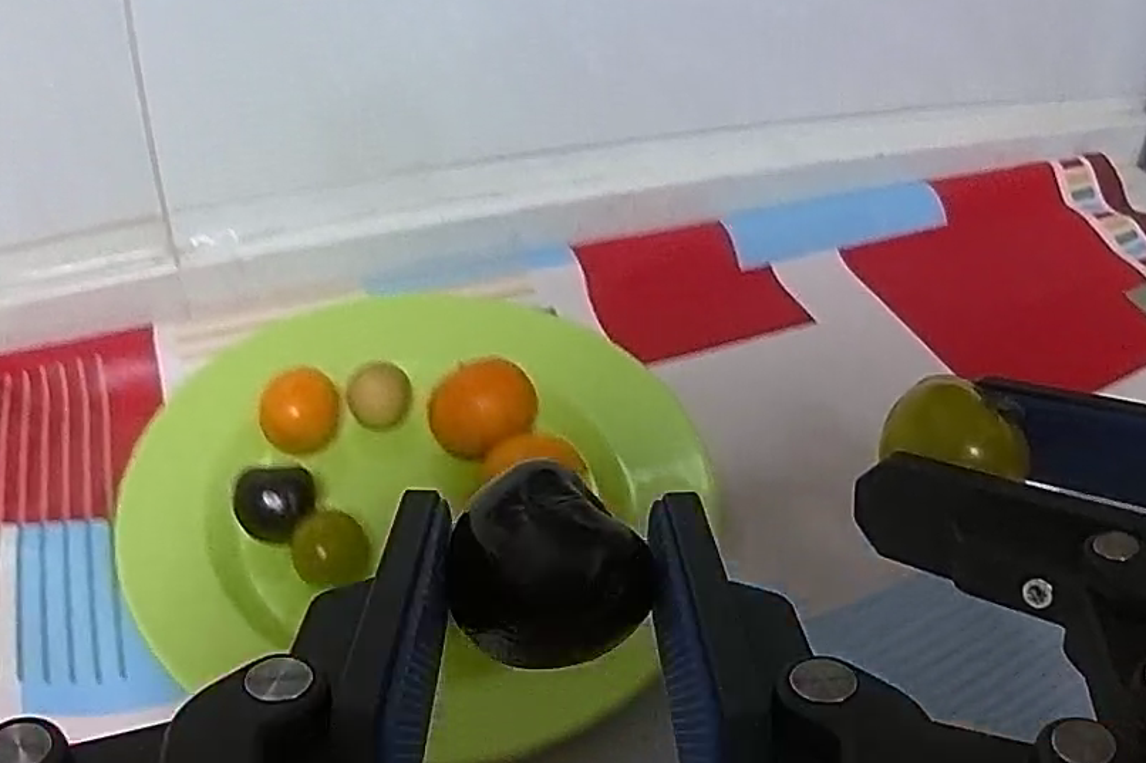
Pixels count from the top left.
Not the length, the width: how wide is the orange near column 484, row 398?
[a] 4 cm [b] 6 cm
[a]
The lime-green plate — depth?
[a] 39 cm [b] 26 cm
[b]
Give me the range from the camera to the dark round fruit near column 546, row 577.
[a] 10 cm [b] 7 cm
[a]
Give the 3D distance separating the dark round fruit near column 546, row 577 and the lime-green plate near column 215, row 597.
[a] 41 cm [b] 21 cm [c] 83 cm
[b]
